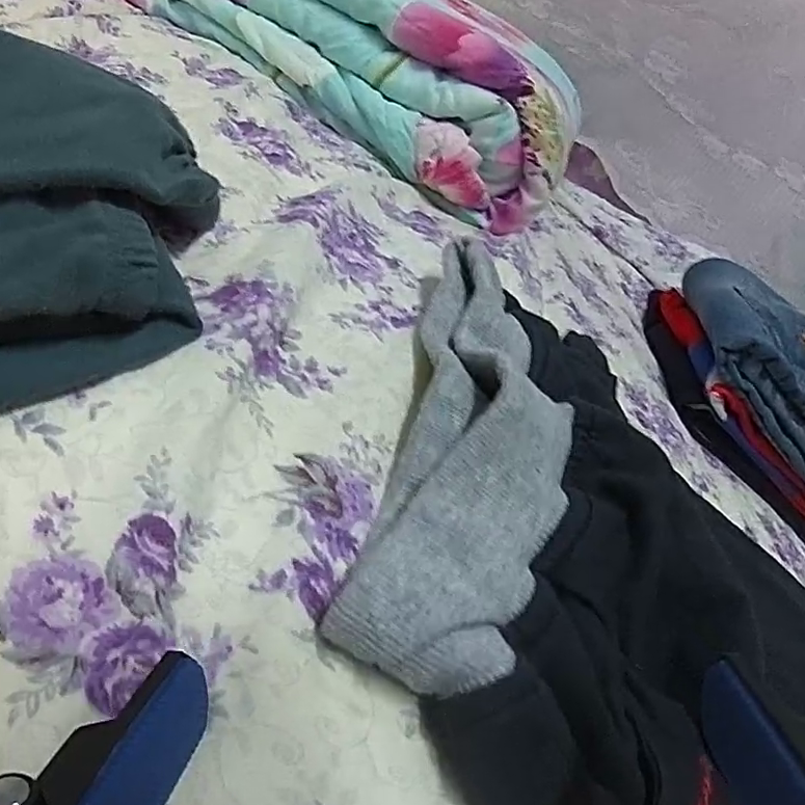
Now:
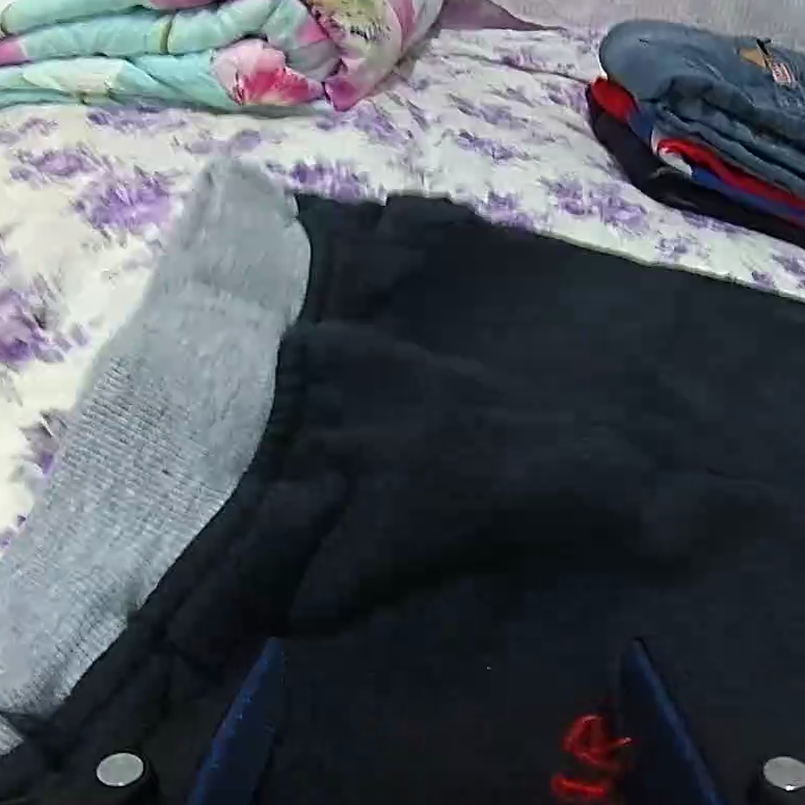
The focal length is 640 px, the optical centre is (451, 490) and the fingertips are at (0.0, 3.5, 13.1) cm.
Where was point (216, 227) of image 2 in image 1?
[493, 334]
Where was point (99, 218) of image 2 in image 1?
[326, 244]
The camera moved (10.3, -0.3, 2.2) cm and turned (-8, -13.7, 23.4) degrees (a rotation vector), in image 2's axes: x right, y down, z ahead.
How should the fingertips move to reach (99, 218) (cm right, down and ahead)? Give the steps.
Match in image 1: (326, 244)
Lens distortion: too large to triangulate
Depth ≈ 21.0 cm
Right of the camera ≈ -14.0 cm
Down from the camera ≈ -10.8 cm
From the fingertips = (right, down, depth) - fingertips = (-14.0, -10.8, 21.0) - (0.0, 3.5, 13.1) = (-14.0, -14.3, 7.9) cm
Between the fingers? no
